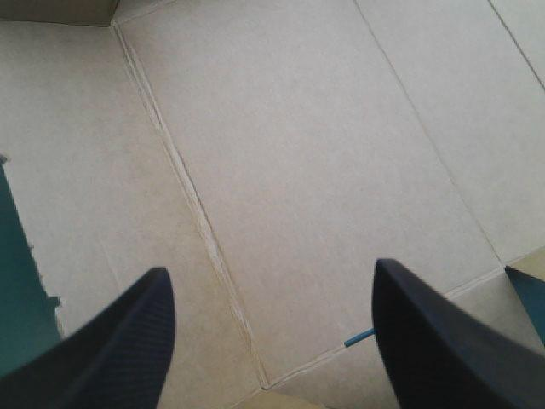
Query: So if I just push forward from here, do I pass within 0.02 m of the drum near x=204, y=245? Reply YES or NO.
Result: This photo doesn't show any drum.
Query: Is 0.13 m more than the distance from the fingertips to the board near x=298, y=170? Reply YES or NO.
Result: NO
